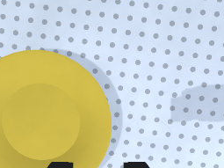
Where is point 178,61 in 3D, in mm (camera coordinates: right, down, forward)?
(65, -22, 237)

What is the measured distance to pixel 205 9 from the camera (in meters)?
0.234

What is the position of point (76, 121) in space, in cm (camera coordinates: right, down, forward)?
(-3.5, 3.8, 23.3)

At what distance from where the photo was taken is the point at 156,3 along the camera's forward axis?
0.762 ft

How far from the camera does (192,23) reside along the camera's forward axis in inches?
9.24

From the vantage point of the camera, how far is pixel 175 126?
241 millimetres

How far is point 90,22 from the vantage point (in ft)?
0.758

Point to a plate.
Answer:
[36,118]

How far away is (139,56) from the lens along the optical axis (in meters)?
0.235

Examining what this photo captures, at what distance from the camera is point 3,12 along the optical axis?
0.227 meters

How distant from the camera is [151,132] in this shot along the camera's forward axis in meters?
0.240
